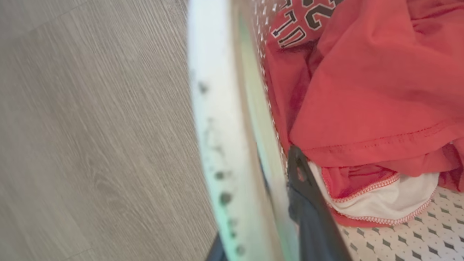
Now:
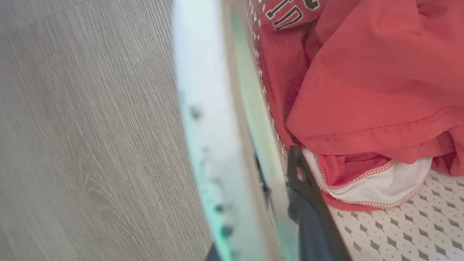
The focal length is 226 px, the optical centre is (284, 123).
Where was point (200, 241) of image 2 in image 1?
[206, 223]
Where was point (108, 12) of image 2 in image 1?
[101, 14]
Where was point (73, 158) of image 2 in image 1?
[80, 153]
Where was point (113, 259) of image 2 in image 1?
[125, 247]
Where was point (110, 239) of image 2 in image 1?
[120, 228]
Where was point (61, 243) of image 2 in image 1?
[75, 236]
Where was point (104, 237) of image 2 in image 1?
[114, 226]
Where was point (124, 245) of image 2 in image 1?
[134, 232]
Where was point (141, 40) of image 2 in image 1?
[134, 37]
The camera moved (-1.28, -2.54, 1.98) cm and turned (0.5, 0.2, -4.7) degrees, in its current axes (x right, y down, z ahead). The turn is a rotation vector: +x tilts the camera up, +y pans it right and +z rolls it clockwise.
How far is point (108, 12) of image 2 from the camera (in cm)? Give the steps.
In image 1: (101, 14)
Lens distortion: too large to triangulate
Estimated depth ~ 28.2 cm
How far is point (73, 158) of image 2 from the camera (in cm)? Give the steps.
In image 1: (80, 153)
Lens distortion: too large to triangulate
Estimated depth ~ 29.5 cm
